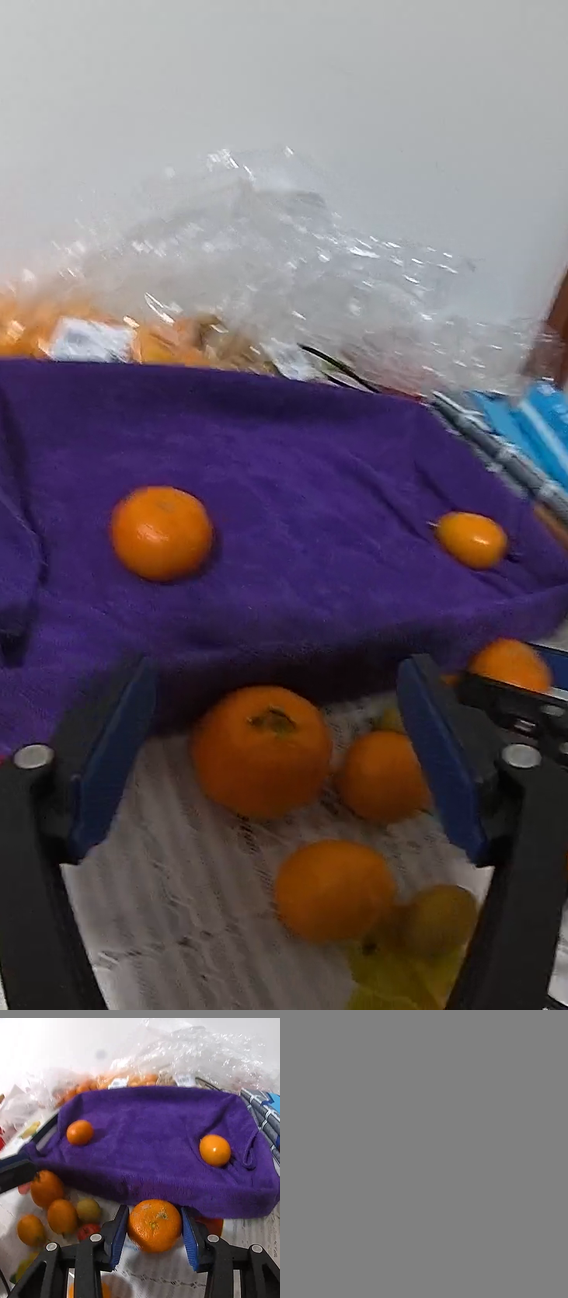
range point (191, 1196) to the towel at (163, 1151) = 77 mm
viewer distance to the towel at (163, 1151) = 173 mm
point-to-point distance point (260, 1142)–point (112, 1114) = 235 mm
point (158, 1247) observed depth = 86 mm
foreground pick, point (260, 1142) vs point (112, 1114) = Point (260, 1142)
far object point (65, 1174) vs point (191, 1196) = Point (65, 1174)
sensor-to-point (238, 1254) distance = 55 mm
